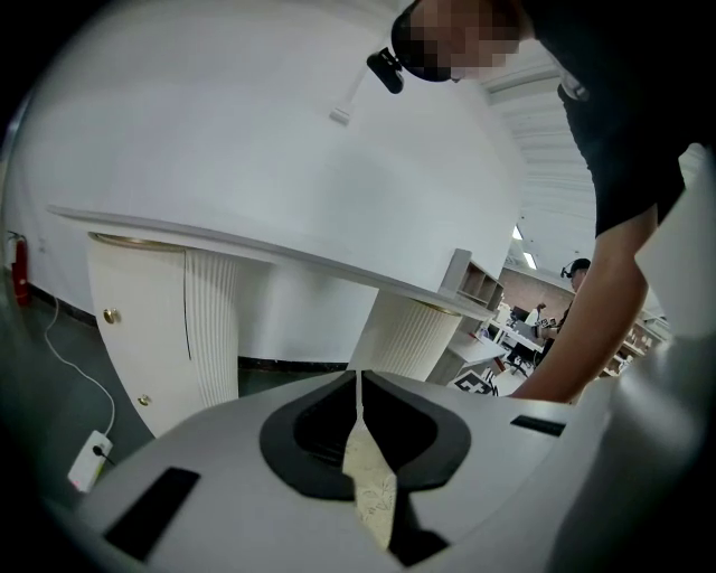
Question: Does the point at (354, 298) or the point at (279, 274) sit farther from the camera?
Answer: The point at (354, 298).

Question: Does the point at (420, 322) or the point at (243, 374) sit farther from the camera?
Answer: The point at (243, 374).

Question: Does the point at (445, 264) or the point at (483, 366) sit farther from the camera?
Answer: The point at (483, 366).

